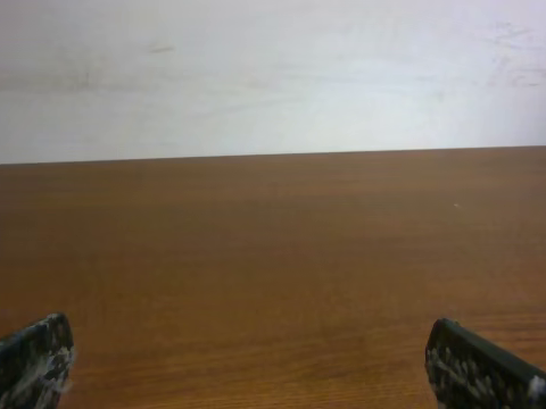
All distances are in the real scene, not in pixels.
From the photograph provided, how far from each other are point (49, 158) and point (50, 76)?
0.436ft

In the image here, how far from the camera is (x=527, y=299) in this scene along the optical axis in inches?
13.99

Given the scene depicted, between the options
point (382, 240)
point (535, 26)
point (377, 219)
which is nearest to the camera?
point (382, 240)

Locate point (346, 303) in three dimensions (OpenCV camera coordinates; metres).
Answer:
(0.067, 0.091, 0.342)

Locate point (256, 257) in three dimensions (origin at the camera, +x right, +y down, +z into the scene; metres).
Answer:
(-0.018, 0.056, 0.395)

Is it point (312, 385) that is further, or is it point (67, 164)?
point (67, 164)

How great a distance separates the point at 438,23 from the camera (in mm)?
573

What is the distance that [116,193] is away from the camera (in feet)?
1.646

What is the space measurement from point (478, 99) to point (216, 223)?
1.668 feet

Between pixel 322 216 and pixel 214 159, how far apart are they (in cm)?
23.1

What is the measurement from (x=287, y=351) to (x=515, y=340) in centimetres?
19.2

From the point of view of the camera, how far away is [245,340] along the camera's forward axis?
0.987 ft

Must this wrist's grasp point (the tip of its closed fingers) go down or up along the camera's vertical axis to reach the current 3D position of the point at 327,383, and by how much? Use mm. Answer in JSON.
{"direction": "down", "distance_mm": 97}

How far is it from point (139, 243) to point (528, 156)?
0.668 metres

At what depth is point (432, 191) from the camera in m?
0.540

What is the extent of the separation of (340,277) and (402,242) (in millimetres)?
102

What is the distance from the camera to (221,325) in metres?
0.313

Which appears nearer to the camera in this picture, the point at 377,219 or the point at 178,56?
the point at 377,219

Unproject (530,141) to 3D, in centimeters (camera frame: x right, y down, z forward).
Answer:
(48.2, -11.8, 70.7)

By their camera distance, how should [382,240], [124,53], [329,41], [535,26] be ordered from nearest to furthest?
[382,240] < [124,53] < [329,41] < [535,26]

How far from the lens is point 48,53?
508 mm

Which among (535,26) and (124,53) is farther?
(535,26)

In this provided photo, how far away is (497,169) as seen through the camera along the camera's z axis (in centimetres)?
61.5

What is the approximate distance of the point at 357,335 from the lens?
31.0 cm

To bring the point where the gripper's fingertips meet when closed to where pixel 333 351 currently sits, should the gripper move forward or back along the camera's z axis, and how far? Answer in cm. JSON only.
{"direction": "forward", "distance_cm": 20.0}

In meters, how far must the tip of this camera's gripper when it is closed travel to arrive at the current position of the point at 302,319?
0.238

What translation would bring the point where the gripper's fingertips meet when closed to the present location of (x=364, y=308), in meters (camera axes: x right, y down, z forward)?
(0.088, 0.060, 0.242)
